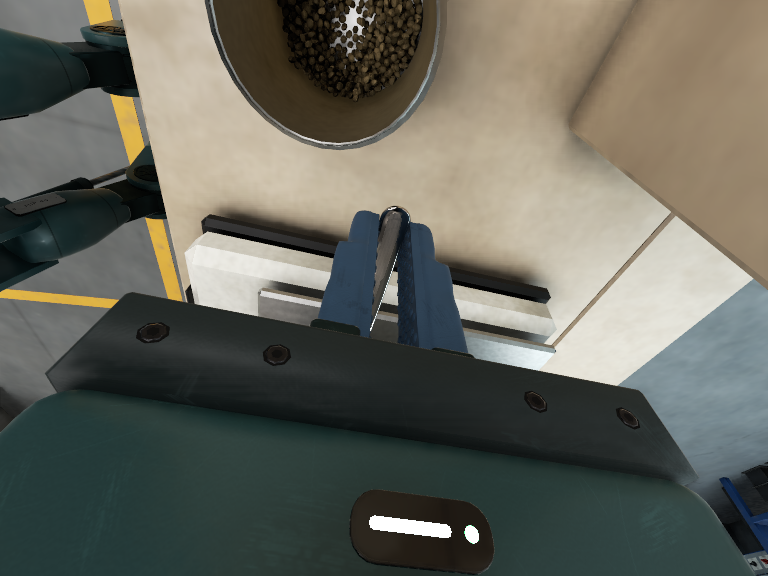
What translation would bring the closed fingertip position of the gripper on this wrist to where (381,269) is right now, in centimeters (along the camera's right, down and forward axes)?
(-0.3, 1.4, 0.7)

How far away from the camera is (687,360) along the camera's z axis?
1.86 m

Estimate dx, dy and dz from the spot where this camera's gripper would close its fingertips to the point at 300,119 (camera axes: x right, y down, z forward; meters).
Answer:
(-0.050, -0.073, 0.039)

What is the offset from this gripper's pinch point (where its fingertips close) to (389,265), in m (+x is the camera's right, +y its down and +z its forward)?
(0.000, 0.013, 0.005)

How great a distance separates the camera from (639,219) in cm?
31.8

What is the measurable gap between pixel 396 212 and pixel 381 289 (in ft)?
0.14

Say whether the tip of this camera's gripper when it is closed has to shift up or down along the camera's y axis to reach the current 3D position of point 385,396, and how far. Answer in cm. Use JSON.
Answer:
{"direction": "down", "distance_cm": 4.2}

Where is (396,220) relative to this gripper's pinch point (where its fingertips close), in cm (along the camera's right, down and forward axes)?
(0.3, -0.5, -1.1)

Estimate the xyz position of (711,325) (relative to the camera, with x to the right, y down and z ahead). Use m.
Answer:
(1.644, 0.188, 1.673)

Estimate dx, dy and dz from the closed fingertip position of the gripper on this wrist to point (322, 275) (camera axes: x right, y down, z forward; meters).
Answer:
(-0.057, 0.012, 0.146)

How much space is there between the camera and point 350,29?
23.1 centimetres

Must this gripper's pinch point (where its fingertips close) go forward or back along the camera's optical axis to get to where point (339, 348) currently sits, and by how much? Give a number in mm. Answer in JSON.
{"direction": "back", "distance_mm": 87}

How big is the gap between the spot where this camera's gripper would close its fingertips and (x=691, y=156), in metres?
0.15

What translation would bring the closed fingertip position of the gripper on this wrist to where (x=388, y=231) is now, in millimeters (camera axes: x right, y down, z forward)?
(0, -1, -7)

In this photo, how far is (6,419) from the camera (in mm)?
2695

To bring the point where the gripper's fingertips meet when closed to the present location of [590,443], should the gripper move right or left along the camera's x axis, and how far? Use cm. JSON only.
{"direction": "right", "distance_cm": 3.6}

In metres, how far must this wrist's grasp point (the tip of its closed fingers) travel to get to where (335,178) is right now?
0.18

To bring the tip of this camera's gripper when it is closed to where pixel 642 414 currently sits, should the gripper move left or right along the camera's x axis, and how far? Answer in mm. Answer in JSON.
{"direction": "right", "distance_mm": 52}

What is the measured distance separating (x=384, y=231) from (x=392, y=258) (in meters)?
0.01
